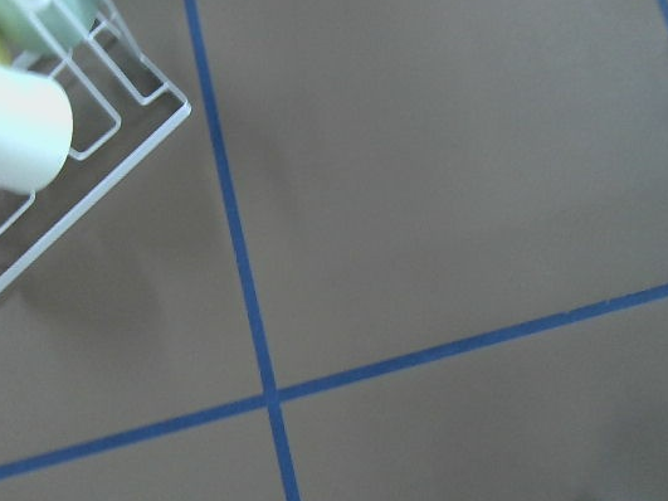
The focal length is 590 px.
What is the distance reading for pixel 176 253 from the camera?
1.516ft

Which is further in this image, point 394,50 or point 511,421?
point 394,50

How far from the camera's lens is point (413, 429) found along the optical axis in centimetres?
42.9

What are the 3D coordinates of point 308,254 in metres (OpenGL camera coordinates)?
(-0.020, -0.003, -0.460)

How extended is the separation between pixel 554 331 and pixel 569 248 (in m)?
0.067

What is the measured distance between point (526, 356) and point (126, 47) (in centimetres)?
41.0

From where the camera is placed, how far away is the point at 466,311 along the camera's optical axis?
447mm

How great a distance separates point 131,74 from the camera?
0.492 m

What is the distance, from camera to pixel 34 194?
18.32 inches

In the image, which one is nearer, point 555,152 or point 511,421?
point 511,421

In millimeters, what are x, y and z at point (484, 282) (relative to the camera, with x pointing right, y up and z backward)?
(117, -25, -452)

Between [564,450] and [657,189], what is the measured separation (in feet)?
0.724

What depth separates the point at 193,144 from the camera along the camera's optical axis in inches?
18.97

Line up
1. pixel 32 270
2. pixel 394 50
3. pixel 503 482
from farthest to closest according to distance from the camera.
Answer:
pixel 394 50 > pixel 32 270 > pixel 503 482

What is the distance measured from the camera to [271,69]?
0.496 m

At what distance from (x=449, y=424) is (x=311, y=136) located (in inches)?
9.88

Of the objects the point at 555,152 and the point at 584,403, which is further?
the point at 555,152

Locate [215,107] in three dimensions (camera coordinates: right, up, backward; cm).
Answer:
(-9.8, 11.8, -48.9)

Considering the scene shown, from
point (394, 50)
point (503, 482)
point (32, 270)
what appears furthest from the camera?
point (394, 50)

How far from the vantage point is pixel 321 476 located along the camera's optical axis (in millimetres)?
423

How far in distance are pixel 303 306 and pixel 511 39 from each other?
0.288 meters

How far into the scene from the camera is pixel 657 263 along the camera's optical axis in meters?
0.452

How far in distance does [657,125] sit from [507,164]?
131mm
